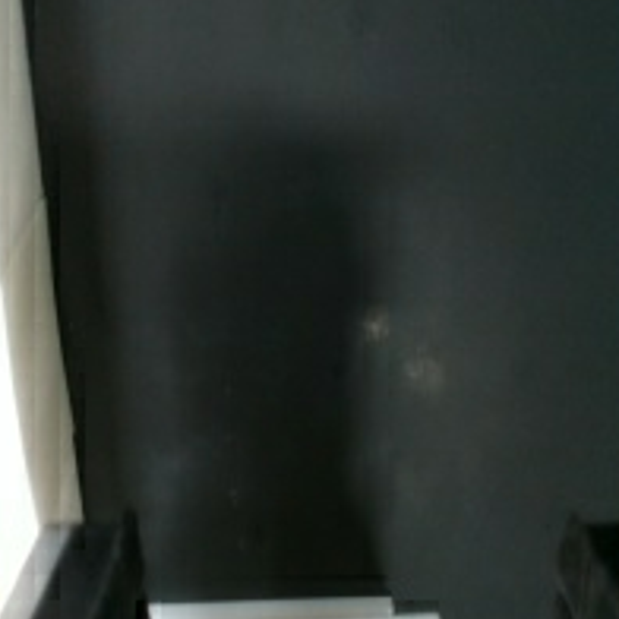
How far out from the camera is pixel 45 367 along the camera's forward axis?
0.157 metres

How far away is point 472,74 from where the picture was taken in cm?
14.8

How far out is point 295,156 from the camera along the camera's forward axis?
15.2 cm

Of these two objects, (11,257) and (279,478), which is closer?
(11,257)

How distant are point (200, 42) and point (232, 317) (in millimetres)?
52

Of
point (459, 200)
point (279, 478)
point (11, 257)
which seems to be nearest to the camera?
point (11, 257)

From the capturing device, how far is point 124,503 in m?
0.189

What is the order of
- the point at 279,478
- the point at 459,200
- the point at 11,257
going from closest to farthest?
the point at 11,257 < the point at 459,200 < the point at 279,478

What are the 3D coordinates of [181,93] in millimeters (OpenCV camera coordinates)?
(-37, -35, 144)

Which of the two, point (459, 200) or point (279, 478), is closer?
point (459, 200)

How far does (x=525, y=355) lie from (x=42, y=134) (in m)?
0.164

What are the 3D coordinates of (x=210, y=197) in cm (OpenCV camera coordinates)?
(-3.1, -2.0, 15.4)

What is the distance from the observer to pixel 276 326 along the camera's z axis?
0.170 meters

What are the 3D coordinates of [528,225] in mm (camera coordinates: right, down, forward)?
(73, -16, 164)

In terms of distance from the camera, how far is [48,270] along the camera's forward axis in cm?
15.7

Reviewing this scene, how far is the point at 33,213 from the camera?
5.70 inches

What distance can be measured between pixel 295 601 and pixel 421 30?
13.8cm

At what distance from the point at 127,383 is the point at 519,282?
13.6 centimetres

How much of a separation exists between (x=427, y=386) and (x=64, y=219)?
12.5cm

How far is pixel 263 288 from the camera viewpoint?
6.49 inches

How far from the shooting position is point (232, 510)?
0.193m

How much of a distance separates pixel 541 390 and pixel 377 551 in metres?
0.073

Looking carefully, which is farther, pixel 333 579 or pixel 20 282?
pixel 333 579
